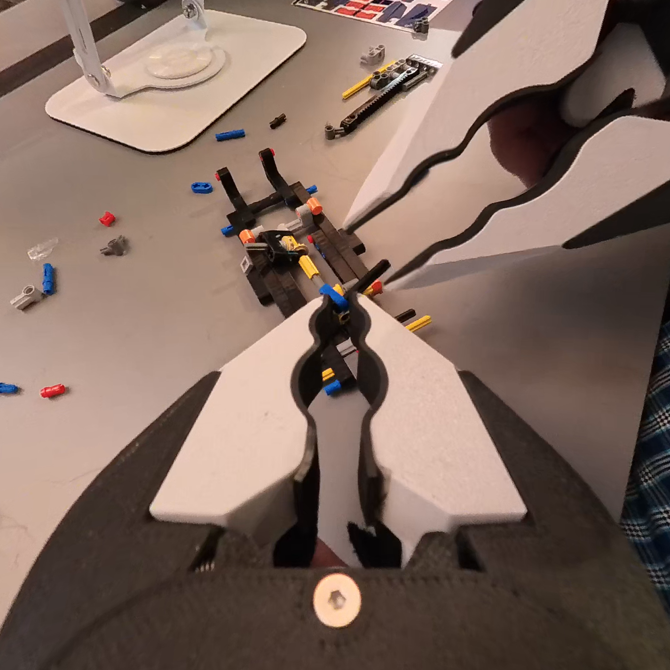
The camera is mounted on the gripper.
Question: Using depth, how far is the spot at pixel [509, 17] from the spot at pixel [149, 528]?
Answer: ~0.16 m

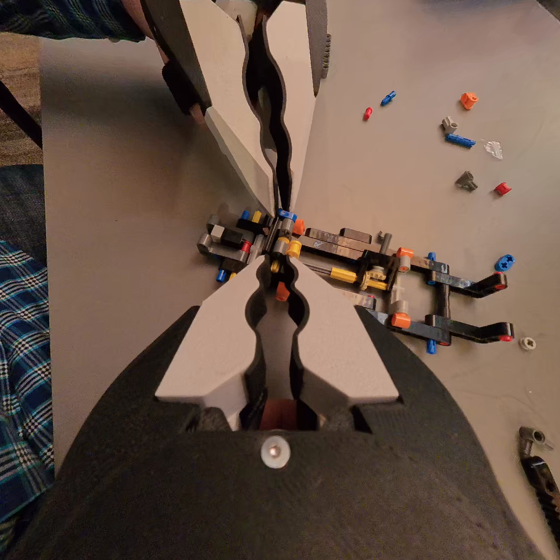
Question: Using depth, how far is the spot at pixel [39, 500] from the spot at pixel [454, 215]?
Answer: ~0.31 m

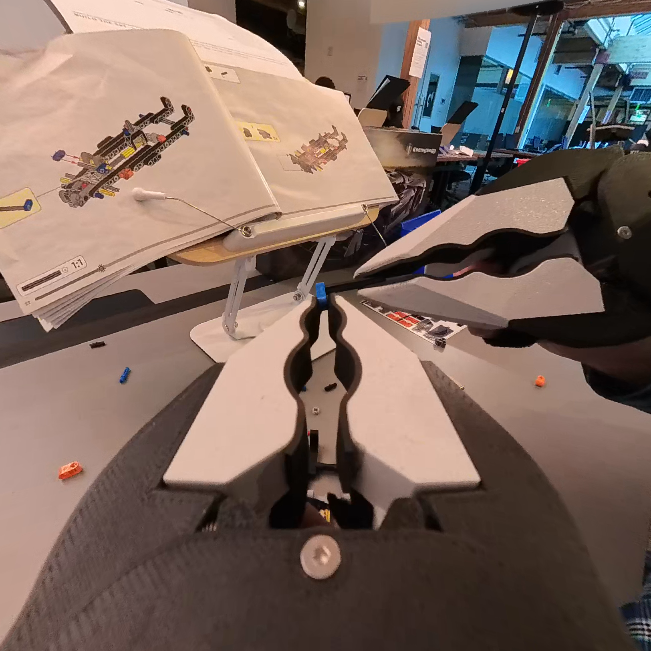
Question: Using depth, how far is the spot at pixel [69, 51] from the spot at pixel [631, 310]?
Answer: ~0.42 m

